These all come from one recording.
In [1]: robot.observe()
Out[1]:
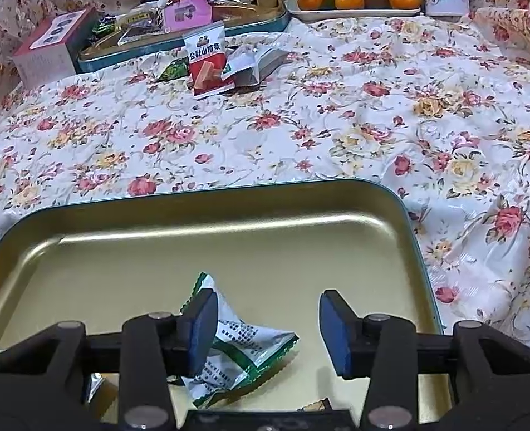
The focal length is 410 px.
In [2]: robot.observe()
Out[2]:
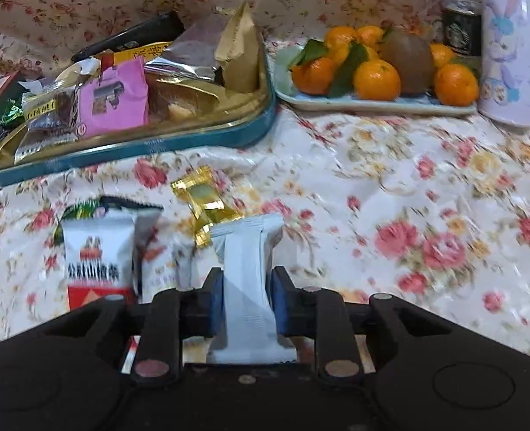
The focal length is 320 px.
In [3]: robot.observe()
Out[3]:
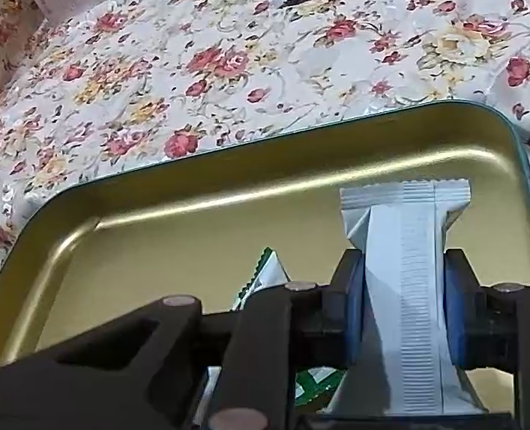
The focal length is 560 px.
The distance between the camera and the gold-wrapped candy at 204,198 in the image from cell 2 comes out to 19.6 centimeters.
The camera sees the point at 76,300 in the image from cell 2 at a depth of 15.1 centimeters.
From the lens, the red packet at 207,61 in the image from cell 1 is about 40.4 centimeters away.
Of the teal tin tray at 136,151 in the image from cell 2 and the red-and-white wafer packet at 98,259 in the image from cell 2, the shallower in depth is the red-and-white wafer packet.
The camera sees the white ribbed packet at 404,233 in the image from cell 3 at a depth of 13.7 centimeters.
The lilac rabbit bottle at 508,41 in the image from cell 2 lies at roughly 18.3 centimeters from the camera.
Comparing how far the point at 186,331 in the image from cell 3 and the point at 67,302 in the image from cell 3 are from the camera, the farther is the point at 67,302 in the image from cell 3.
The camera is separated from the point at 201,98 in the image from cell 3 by 36.4 centimeters.
